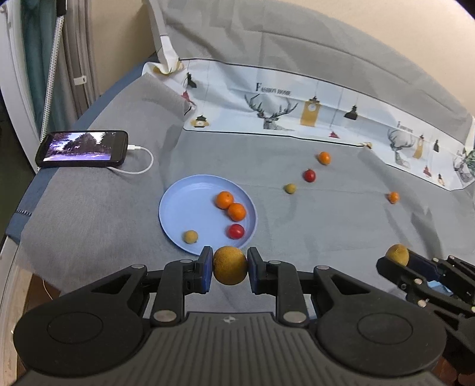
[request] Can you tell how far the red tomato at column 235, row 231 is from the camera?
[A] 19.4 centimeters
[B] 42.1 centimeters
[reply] B
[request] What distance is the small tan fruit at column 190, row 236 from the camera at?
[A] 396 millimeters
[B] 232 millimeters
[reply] A
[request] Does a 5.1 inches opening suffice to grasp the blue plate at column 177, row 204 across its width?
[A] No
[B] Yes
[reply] A
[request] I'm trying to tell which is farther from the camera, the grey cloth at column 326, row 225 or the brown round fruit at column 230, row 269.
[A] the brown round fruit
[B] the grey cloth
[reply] B
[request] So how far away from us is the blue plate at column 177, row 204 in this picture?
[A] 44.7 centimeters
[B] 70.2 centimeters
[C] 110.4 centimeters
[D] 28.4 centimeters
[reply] A
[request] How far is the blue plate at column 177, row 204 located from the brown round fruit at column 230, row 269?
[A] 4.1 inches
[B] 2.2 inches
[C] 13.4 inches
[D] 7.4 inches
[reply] C
